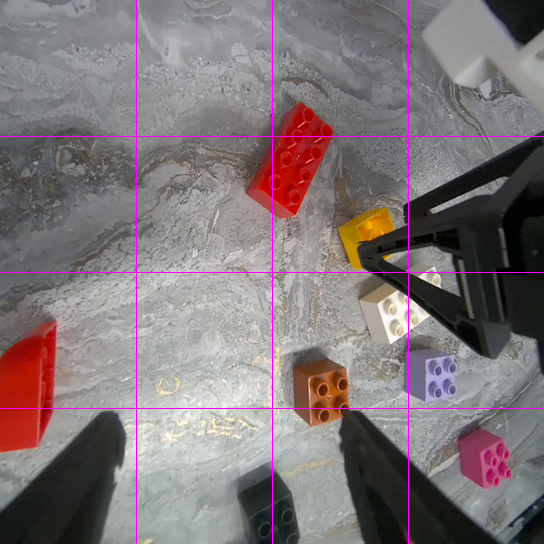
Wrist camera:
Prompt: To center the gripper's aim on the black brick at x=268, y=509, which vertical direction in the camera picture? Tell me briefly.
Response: Down, in its own frame.

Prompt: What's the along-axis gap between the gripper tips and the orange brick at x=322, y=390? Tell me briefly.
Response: 3 in forward.

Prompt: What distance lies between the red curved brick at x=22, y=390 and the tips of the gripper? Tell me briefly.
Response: 4 in in a straight line.

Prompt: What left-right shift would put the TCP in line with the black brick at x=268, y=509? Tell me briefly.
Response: Just about 1 in right.

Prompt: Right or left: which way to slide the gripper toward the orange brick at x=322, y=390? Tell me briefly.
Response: Going by the photo, right.

